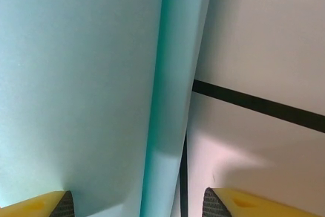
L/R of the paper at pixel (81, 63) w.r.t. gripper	Left
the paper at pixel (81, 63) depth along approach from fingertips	1.1 centimeters
